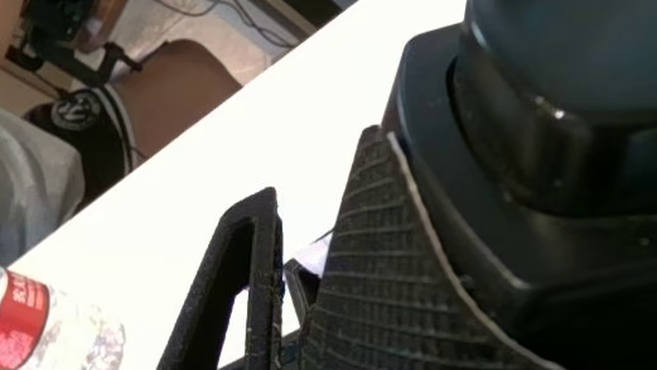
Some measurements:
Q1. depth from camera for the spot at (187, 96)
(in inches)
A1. 53.8 inches

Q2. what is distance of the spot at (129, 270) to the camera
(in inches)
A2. 23.8 inches

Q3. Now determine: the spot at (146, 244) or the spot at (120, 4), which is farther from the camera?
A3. The spot at (120, 4)

